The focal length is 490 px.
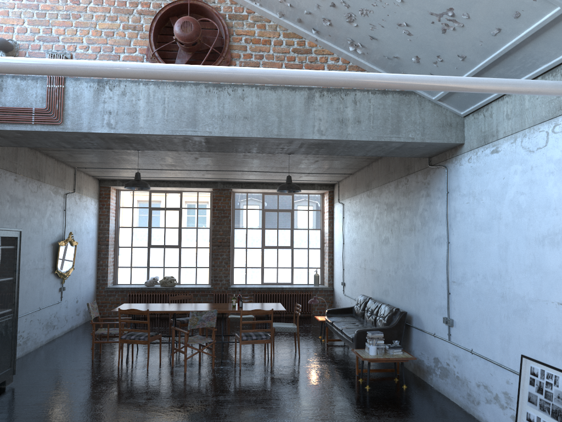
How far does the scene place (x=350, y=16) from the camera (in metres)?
5.39

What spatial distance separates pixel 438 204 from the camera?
7.14 meters

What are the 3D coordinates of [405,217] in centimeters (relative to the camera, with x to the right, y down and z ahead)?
(217, 12, 847)

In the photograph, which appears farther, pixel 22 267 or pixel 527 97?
pixel 22 267

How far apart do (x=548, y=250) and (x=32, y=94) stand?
593cm

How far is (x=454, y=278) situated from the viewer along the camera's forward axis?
657 cm

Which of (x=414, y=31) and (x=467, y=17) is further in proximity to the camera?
(x=414, y=31)

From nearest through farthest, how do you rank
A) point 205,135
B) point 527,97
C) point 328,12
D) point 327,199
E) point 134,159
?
point 527,97
point 328,12
point 205,135
point 134,159
point 327,199

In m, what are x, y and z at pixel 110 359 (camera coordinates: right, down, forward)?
(-3.07, 2.67, 8.78)

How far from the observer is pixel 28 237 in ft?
30.0

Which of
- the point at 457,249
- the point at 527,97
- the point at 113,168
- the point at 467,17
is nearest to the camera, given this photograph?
the point at 467,17

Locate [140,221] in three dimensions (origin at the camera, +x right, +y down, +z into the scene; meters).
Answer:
(-4.28, 0.31, 14.80)

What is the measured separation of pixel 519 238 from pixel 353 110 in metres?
2.49

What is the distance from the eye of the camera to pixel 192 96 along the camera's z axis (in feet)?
19.8

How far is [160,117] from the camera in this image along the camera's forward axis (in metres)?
5.98

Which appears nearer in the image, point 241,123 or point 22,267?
point 241,123

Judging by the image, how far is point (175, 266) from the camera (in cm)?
1481

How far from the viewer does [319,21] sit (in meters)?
5.80

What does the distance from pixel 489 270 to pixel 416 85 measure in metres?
3.47

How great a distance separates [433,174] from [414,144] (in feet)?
3.57

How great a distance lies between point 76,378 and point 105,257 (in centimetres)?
675

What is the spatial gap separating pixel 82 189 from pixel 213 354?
6.43 meters

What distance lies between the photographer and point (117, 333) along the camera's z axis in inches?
347
